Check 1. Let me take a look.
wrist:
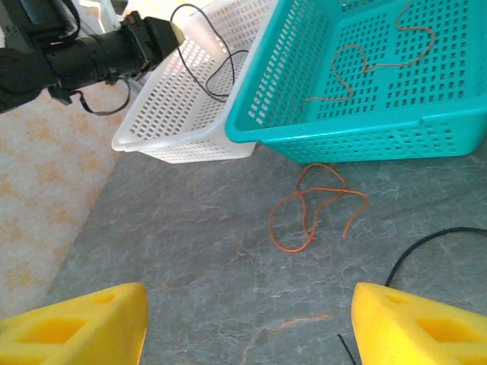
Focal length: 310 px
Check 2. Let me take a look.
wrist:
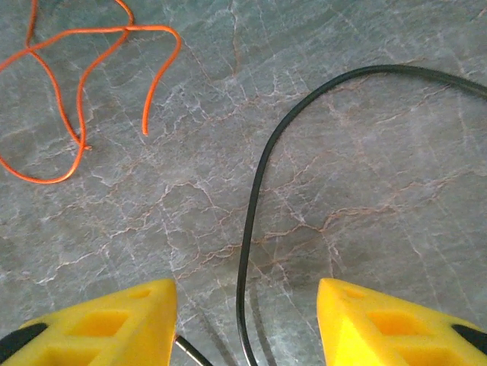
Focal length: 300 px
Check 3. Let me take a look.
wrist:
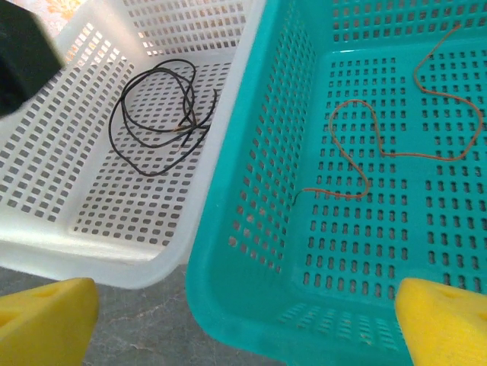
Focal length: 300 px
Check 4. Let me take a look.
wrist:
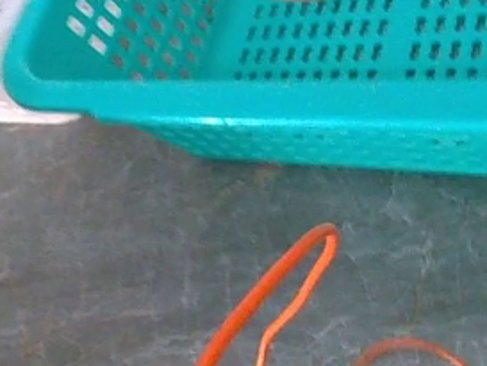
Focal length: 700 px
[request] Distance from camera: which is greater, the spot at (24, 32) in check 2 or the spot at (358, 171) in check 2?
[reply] The spot at (24, 32) in check 2
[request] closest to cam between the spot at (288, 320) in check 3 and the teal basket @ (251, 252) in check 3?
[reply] The spot at (288, 320) in check 3
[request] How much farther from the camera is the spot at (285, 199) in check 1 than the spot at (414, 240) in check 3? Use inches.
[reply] 6.1 in
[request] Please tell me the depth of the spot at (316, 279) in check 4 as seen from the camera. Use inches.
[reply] 11.1 in
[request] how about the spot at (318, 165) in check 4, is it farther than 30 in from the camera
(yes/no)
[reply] No
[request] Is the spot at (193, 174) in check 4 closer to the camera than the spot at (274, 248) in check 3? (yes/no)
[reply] No
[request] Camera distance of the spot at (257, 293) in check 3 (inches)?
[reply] 7.8 in
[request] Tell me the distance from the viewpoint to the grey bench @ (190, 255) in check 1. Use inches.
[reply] 17.0 in
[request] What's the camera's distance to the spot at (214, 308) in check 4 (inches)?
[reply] 12.3 in
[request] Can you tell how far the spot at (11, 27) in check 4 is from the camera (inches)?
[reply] 11.7 in
